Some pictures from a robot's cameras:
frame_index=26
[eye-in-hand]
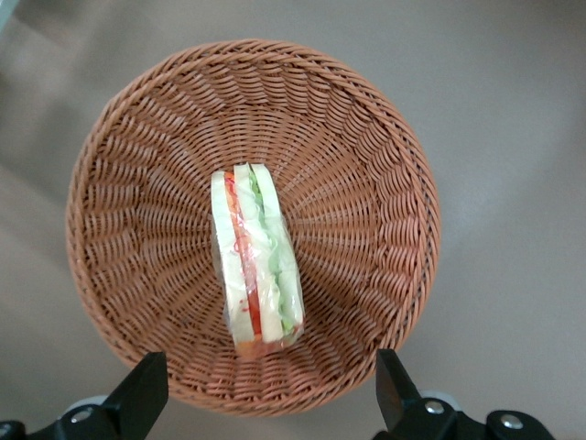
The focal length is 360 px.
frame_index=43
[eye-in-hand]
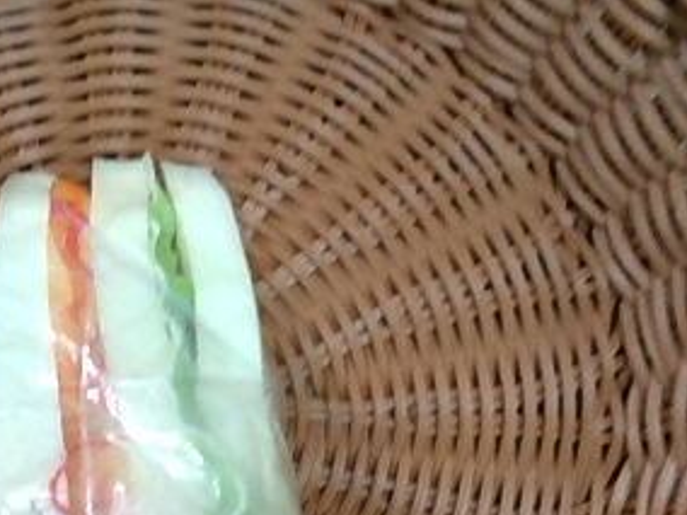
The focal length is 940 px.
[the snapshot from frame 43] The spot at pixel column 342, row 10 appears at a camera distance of 23 cm.
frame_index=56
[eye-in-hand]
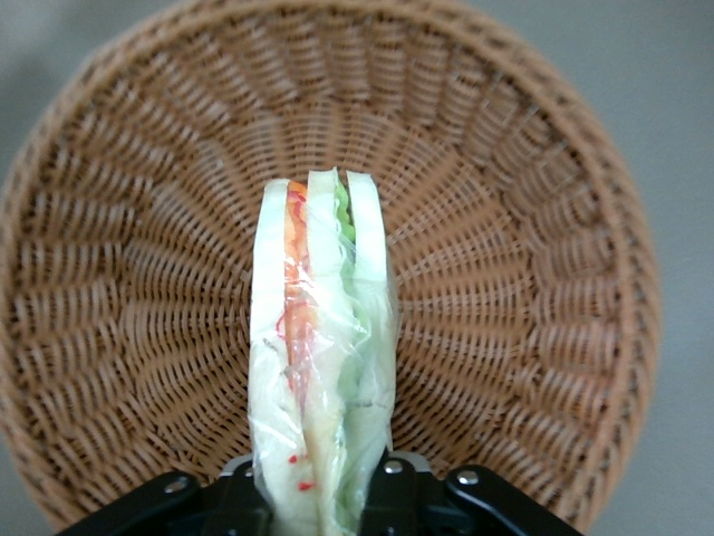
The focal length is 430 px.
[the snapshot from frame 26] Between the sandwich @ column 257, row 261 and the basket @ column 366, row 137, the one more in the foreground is the sandwich.
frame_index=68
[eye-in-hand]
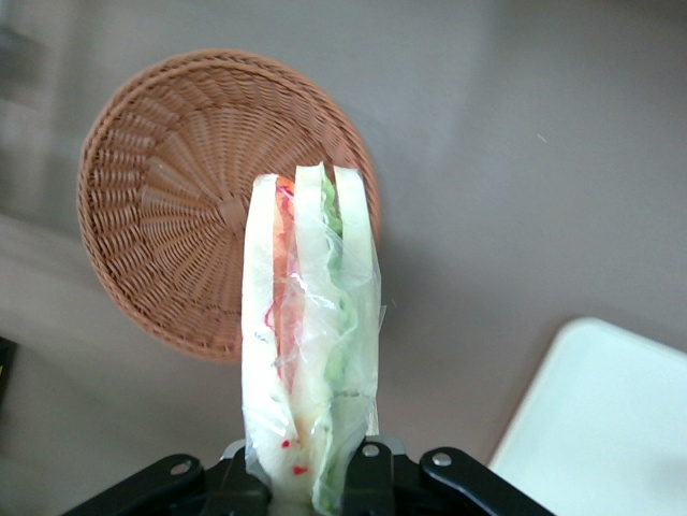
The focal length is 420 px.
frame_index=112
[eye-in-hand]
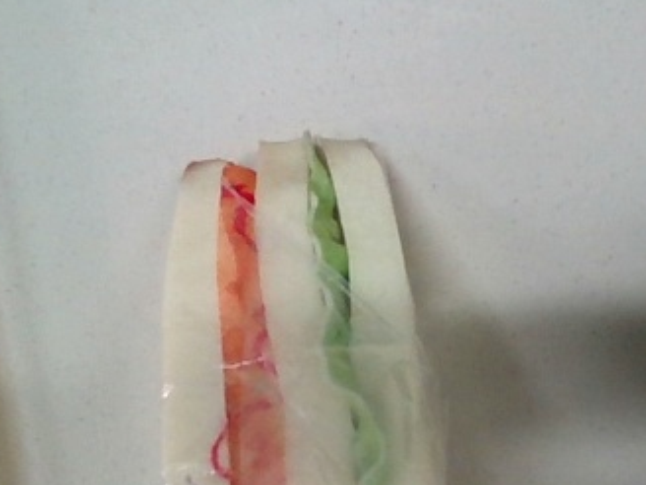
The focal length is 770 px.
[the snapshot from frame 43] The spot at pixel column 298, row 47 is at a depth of 22 cm.
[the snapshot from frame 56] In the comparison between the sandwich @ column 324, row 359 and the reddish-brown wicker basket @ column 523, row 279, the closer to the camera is the sandwich.
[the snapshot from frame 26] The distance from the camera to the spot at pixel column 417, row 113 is 32 cm.
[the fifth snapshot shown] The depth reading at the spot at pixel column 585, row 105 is 17 cm.
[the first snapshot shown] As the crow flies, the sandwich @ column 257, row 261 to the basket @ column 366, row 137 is 14 cm.
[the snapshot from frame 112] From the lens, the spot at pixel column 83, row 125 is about 20 cm away.
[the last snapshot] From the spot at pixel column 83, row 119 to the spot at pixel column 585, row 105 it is 12 cm.
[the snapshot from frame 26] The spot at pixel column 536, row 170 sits 32 cm from the camera.
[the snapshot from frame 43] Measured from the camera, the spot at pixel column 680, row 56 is 19 cm away.
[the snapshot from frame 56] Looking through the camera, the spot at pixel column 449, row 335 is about 23 cm away.
